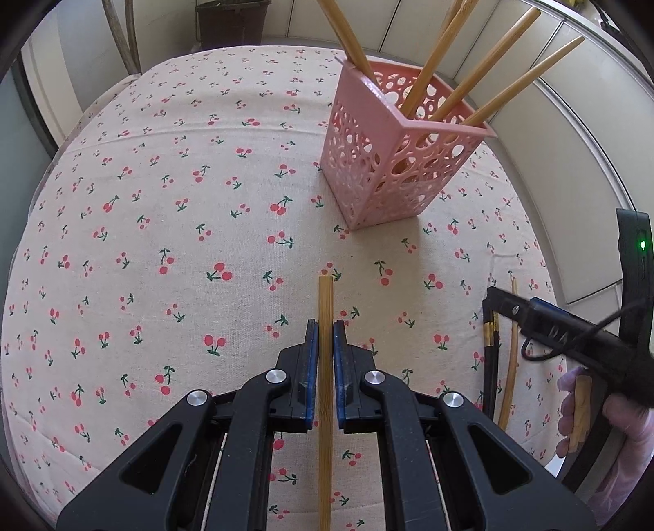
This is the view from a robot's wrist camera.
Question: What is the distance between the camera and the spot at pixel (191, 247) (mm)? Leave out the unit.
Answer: 150

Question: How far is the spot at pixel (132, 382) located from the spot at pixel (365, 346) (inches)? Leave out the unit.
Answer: 6.0

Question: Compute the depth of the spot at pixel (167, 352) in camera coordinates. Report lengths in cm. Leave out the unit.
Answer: 12.3

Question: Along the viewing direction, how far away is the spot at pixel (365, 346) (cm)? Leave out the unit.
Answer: 15.1

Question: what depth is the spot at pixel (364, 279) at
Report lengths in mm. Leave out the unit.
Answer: 168

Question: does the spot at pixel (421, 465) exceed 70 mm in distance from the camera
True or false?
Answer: false

